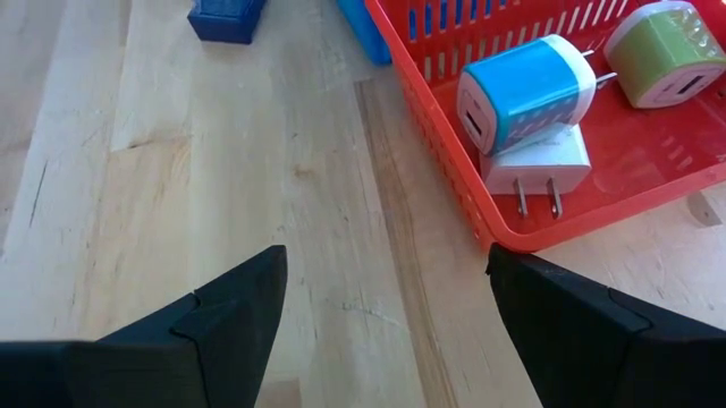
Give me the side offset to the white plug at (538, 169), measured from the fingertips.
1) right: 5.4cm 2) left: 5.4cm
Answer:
1) right: 5.4cm
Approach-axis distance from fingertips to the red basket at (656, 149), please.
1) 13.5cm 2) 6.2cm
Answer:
2) 6.2cm
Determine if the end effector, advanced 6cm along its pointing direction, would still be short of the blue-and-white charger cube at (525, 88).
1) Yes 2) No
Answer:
2) No
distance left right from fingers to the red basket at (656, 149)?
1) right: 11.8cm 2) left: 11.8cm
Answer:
1) right: 11.8cm
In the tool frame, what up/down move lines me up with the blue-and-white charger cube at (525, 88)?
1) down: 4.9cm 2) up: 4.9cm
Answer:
2) up: 4.9cm
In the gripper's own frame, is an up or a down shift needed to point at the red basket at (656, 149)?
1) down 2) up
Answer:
2) up
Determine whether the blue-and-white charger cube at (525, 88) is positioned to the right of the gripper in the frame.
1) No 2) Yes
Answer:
2) Yes
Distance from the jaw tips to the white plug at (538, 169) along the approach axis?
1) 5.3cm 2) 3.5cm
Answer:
2) 3.5cm
